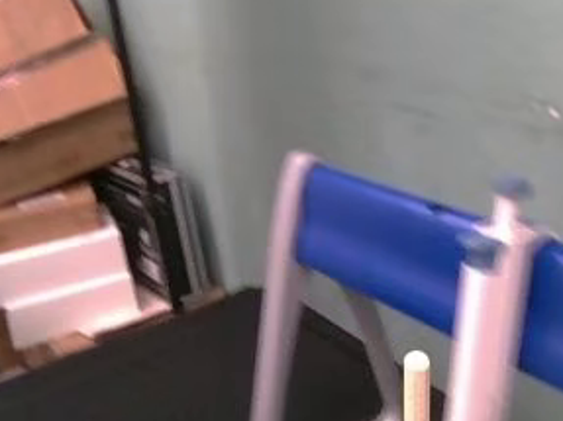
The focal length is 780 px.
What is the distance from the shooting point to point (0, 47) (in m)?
1.814

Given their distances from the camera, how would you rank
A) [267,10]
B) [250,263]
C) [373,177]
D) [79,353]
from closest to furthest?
[79,353] < [373,177] < [267,10] < [250,263]

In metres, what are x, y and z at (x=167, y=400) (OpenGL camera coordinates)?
(-0.110, -0.187, -0.780)

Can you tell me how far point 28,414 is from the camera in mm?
798

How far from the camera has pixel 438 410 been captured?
2.274 ft

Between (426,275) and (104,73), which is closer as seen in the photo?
(426,275)

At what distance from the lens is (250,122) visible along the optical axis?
1.534 metres

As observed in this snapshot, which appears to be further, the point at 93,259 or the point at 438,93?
the point at 93,259

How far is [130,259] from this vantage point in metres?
2.001

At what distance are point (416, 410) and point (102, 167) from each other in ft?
6.228

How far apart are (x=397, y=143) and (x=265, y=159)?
441 millimetres

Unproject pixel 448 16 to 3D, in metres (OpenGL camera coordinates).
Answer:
(0.210, 0.245, -0.954)

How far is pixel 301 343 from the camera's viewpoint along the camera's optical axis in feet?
2.768

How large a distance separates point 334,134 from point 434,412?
0.661 m

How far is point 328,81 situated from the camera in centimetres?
124.2

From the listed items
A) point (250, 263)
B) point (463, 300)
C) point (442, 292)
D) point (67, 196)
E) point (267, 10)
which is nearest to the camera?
point (463, 300)

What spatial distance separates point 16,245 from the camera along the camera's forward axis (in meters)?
1.859

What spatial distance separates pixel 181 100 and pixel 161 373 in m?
1.070

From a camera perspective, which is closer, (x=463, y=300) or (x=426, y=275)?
(x=463, y=300)

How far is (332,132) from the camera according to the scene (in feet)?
4.189

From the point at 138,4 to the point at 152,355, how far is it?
1.204 metres

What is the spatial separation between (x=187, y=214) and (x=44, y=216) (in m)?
0.325

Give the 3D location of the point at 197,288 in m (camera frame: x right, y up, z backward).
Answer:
(-0.205, -0.194, -1.960)
